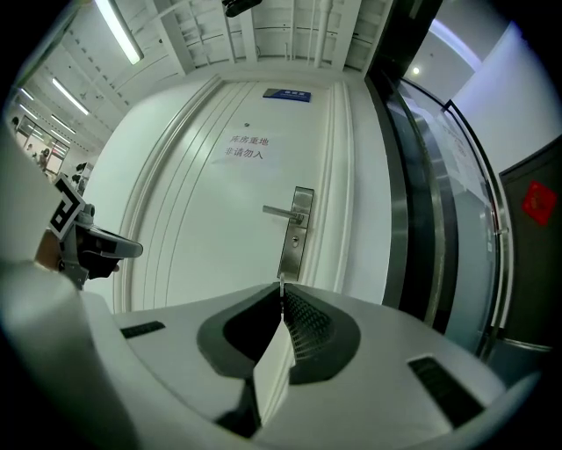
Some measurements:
Question: depth from camera for the spot at pixel 355,260
In millimeters, please.
Answer: 412

Question: depth from camera for the spot at pixel 308,112
In millimeters, please.
Answer: 641

Question: depth from camera for the spot at pixel 232,251
In millimeters, please.
Answer: 455

